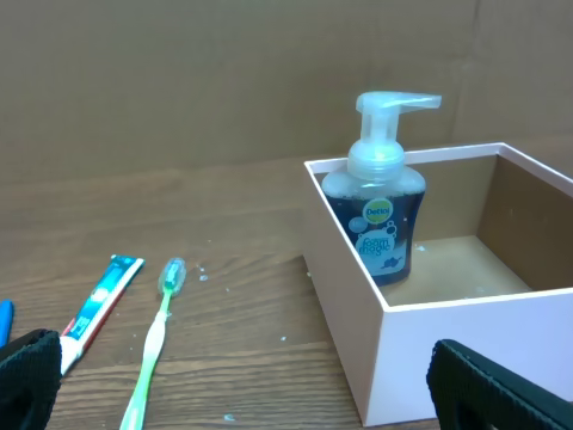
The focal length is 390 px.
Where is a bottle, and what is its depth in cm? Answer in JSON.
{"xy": [375, 189], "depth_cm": 30.1}
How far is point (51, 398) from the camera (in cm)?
9.2
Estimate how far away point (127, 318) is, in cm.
34.0
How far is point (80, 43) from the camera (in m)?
0.518
